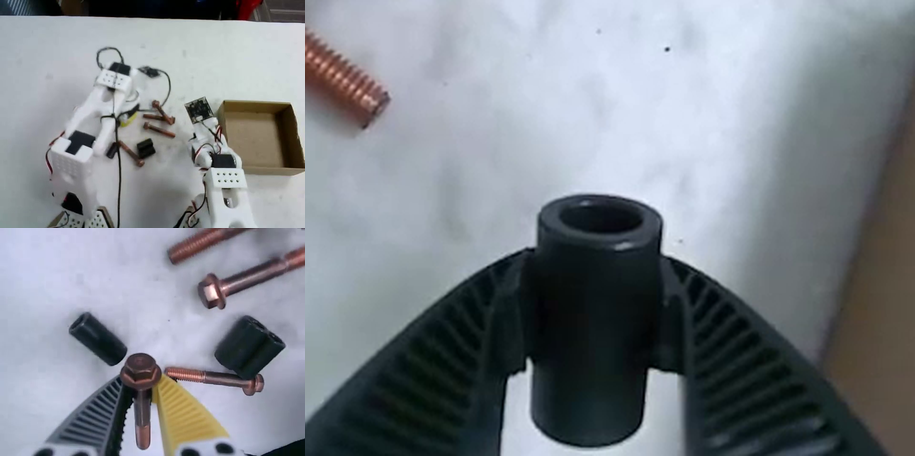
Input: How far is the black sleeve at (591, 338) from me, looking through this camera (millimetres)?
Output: 122 mm.
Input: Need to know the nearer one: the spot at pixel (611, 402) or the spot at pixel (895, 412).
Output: The spot at pixel (611, 402).
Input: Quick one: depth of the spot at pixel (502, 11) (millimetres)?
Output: 166 mm.
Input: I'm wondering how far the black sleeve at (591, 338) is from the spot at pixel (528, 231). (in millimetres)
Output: 50 mm.
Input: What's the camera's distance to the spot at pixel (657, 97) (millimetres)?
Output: 172 mm.
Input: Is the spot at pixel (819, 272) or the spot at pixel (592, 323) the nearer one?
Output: The spot at pixel (592, 323).
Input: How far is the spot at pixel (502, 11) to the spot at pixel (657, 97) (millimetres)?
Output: 39 mm.
